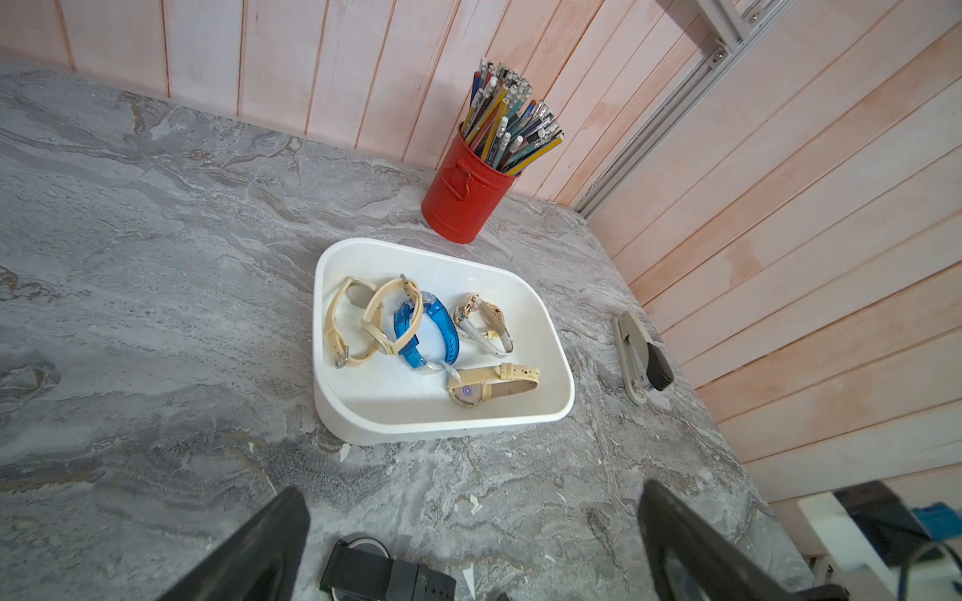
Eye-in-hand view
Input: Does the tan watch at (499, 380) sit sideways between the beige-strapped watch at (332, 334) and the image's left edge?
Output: no
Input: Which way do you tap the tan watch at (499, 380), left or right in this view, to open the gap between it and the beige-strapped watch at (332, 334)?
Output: right
